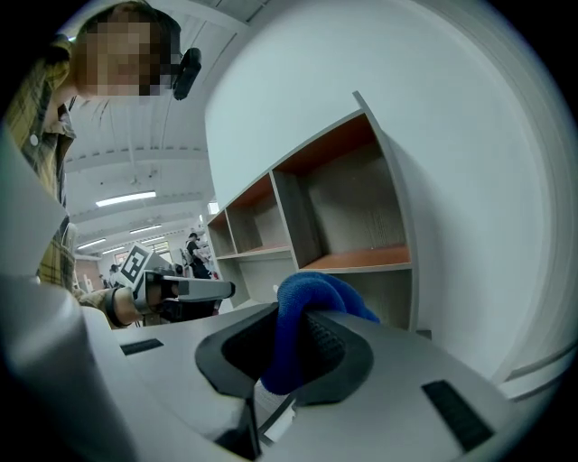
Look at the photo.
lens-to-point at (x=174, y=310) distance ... 15.1 cm
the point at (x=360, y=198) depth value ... 33.1 cm
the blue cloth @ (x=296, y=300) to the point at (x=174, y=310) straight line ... 19.9 cm
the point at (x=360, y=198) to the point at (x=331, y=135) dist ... 17.6 cm
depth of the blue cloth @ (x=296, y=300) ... 9.2 cm
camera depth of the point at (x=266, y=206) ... 57.2 cm
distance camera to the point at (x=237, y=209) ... 57.6 cm
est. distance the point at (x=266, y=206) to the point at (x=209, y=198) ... 388.2 cm
